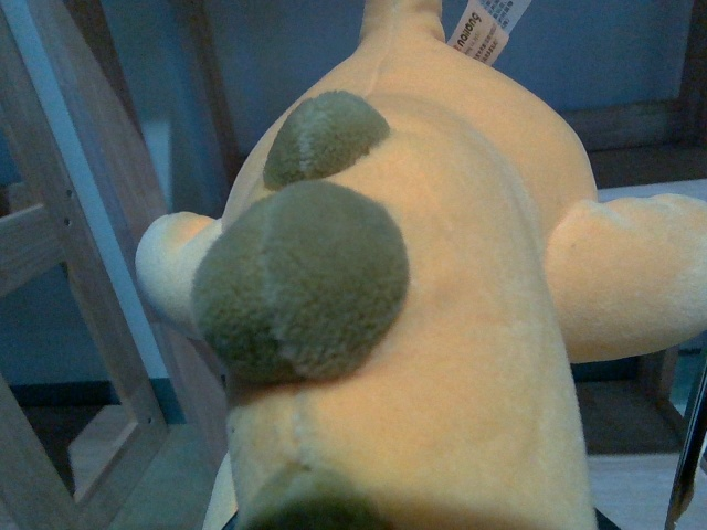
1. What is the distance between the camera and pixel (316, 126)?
About 7.2 cm.
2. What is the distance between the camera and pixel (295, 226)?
About 6.3 cm.
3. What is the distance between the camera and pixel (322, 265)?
About 6.2 cm.
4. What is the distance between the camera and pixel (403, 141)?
About 7.7 cm.
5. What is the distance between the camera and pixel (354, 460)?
About 6.1 cm.
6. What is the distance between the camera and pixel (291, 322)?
About 5.9 cm.
